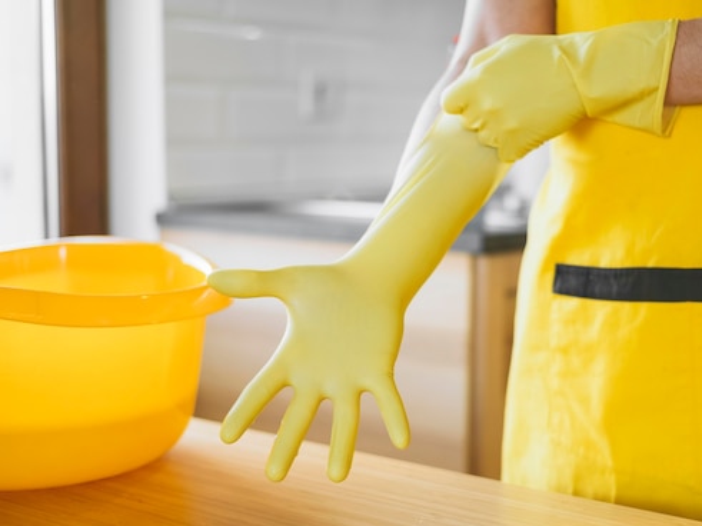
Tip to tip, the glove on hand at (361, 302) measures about 31 cm.
